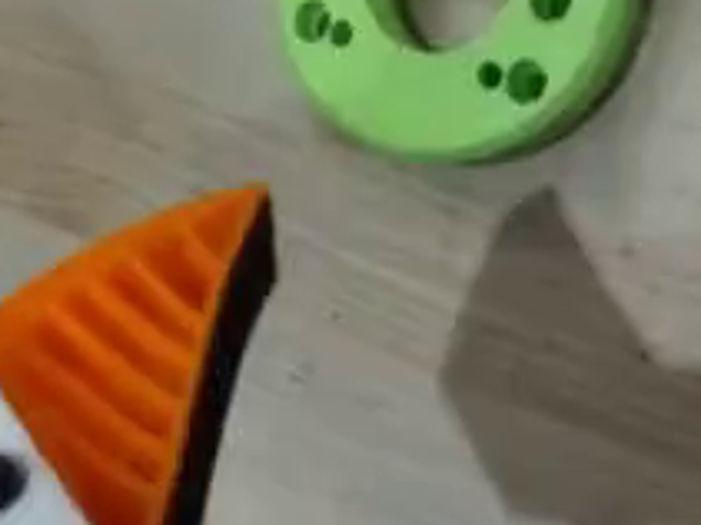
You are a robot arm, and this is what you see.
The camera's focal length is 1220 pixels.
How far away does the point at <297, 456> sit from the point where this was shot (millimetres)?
Roughly 319 millimetres from the viewpoint.
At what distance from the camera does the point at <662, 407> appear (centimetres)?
It's about 27.6 centimetres away.
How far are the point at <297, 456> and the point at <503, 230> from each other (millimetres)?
Around 80 millimetres, point to point.
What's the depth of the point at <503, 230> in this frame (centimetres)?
Around 29.3 centimetres.
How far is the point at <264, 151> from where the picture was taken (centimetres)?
That's 32.3 centimetres.
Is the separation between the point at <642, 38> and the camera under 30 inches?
yes
